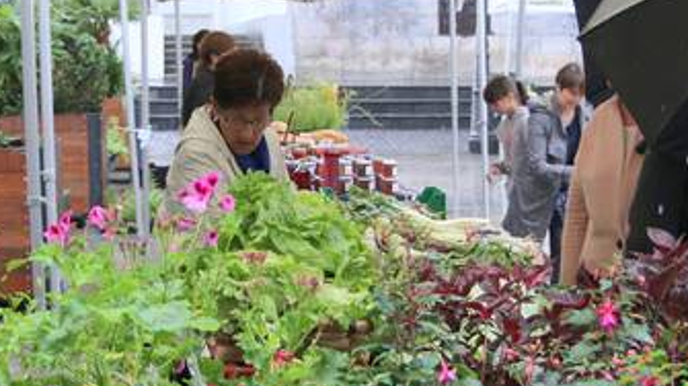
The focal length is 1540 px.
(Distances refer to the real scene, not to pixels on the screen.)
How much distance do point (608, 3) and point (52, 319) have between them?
1793mm

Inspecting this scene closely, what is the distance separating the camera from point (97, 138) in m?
12.3

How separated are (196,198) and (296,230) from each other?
0.50m

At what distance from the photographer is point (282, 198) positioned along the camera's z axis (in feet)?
11.4

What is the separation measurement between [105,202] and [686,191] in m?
9.06

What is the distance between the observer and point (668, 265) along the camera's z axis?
2.67 m

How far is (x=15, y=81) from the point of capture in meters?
9.94

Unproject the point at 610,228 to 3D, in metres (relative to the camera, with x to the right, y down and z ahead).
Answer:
(0.71, 0.10, 4.06)

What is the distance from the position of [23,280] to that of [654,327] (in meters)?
6.29

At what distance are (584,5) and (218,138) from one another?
107 cm

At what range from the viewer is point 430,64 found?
1234 inches

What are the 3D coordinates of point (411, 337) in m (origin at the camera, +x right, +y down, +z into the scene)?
(0.12, 0.26, 2.76)

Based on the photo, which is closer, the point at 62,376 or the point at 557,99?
the point at 62,376

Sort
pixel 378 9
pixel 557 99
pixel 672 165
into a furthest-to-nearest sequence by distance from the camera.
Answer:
1. pixel 378 9
2. pixel 557 99
3. pixel 672 165

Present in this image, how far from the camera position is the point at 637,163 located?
396 cm

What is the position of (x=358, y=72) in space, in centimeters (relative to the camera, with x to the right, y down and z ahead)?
(29, -245, 3124)

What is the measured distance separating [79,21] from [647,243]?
10838 mm

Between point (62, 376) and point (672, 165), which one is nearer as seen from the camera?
point (62, 376)

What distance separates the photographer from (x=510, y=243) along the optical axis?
4468mm

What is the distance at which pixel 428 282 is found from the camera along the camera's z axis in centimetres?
297

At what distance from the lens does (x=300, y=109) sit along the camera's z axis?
1193 cm

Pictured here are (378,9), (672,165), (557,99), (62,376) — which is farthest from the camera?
(378,9)

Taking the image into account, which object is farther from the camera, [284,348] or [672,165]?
[672,165]
